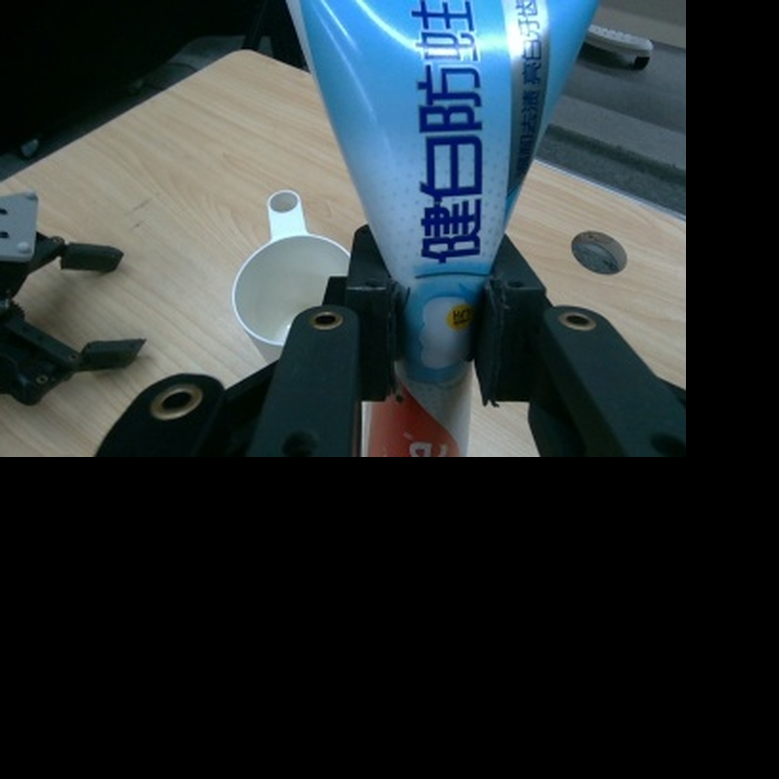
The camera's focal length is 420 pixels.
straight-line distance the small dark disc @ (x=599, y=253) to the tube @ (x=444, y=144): 0.375 m
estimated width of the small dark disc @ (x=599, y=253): 0.049 m
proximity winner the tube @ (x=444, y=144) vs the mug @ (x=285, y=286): the tube
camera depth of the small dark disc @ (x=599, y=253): 0.391 m
